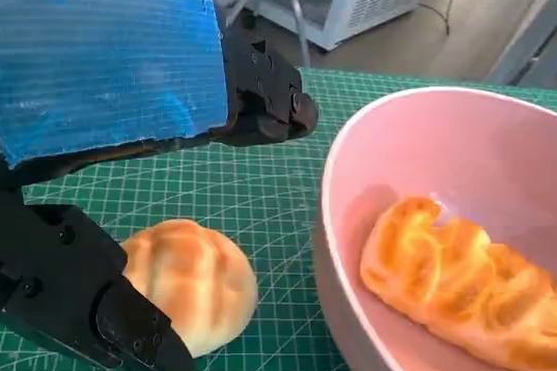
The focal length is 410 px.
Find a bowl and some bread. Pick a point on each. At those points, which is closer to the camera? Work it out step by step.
Bowl: pixel (475, 150), depth: about 24.8 cm
Bread: pixel (466, 286), depth: about 20.5 cm
Comparison: 20.5 < 24.8
Closer to the camera: bread
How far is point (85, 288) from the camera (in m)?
0.085
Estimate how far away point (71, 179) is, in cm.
27.4
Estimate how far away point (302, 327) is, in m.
0.232
